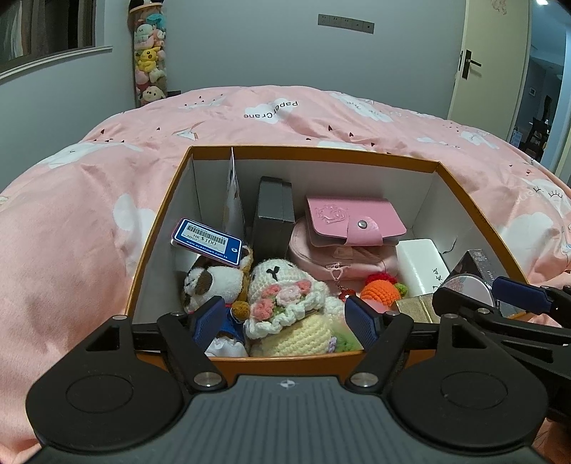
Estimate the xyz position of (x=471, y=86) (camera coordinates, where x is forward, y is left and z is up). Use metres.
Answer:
(1.501, -1.504, 1.239)

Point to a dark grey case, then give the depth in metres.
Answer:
(272,214), 0.238 metres

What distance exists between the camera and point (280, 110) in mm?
698

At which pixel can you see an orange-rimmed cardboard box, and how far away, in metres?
(321,151), 0.267 metres

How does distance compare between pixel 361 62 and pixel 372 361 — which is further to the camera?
pixel 361 62

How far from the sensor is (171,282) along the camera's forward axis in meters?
0.198

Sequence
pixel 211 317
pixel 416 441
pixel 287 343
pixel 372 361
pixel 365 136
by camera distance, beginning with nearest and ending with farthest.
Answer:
pixel 416 441 < pixel 372 361 < pixel 211 317 < pixel 287 343 < pixel 365 136

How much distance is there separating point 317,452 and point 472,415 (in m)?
0.033

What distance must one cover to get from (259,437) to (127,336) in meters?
0.059

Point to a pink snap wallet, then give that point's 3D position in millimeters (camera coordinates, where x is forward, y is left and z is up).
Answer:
(353, 221), at (266, -68, 17)

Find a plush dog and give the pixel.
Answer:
(210, 282)

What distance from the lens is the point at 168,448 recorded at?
33 millimetres

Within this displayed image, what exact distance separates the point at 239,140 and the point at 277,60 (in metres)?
1.601

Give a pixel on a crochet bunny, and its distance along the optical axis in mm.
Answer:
(286, 285), 190 mm

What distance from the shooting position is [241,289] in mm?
207

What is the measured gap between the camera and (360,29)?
146.9cm

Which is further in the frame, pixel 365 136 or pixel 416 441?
pixel 365 136

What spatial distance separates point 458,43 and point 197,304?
8.101 feet

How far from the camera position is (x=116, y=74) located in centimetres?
134.2

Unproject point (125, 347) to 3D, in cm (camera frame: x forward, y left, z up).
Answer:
(6.5, 4.9, -3.3)

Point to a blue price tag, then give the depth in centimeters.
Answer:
(207, 241), 22.0 centimeters

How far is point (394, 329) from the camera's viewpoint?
0.087m

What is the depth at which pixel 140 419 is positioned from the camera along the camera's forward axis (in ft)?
0.125
